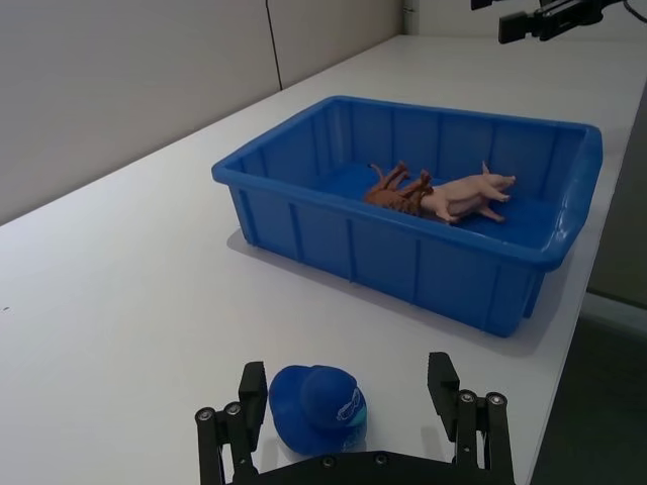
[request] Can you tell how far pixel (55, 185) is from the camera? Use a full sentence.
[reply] Pixel (55, 185) sits 43 centimeters from the camera.
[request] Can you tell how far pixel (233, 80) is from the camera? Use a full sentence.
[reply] Pixel (233, 80) sits 60 centimeters from the camera.
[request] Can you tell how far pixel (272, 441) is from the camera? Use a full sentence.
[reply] Pixel (272, 441) sits 20 centimeters from the camera.
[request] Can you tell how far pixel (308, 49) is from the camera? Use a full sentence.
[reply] Pixel (308, 49) sits 71 centimeters from the camera.
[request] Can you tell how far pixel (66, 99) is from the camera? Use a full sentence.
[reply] Pixel (66, 99) sits 42 centimeters from the camera.
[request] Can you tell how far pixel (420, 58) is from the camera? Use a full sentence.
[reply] Pixel (420, 58) sits 75 centimeters from the camera.
